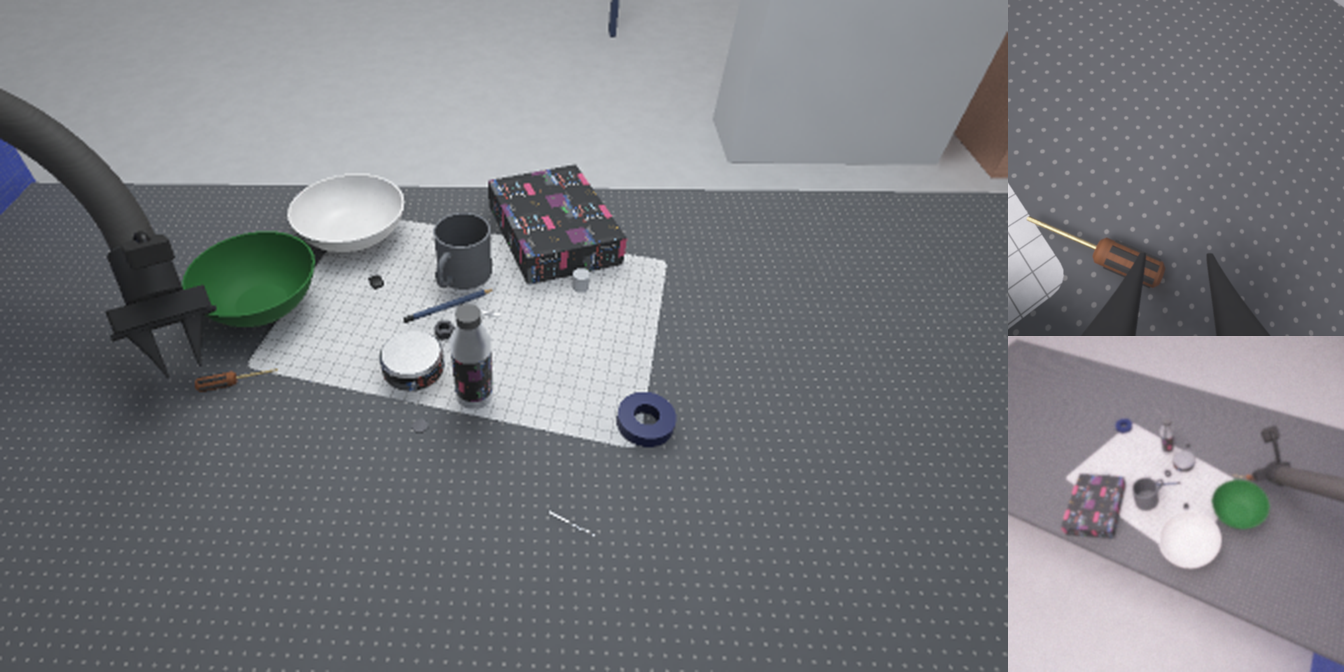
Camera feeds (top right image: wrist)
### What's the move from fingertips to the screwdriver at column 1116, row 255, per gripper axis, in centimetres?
The end effector reaches the screwdriver at column 1116, row 255 with its fingertips after moving 4.1 cm left, 2.0 cm down and 1.9 cm forward.

